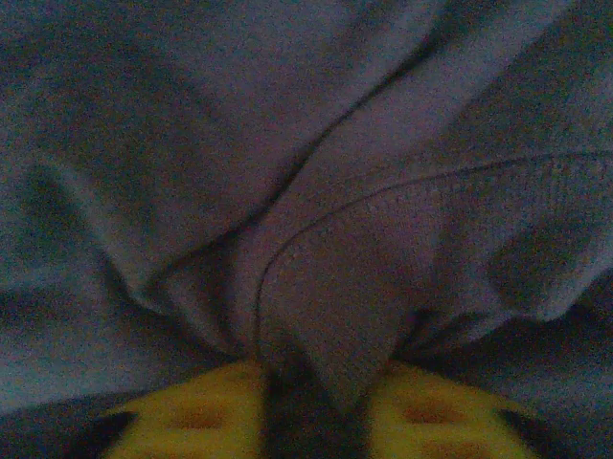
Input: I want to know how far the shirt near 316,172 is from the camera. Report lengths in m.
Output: 0.086
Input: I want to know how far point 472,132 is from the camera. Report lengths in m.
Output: 0.080
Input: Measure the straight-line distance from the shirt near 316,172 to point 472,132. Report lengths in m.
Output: 0.034
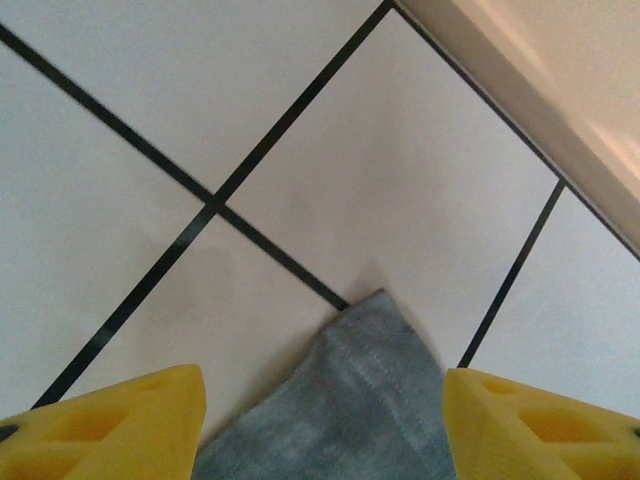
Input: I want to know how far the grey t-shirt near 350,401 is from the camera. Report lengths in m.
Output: 0.123
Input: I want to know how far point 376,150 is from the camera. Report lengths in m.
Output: 0.135
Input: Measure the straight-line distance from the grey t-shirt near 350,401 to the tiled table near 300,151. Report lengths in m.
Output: 0.080
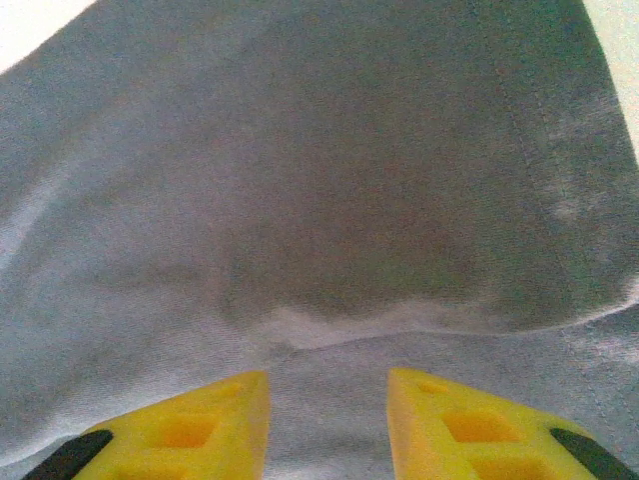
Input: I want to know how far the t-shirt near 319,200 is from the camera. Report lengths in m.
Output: 0.126
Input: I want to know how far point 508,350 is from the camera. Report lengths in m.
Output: 0.119
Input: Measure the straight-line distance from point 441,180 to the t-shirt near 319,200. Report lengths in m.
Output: 0.038
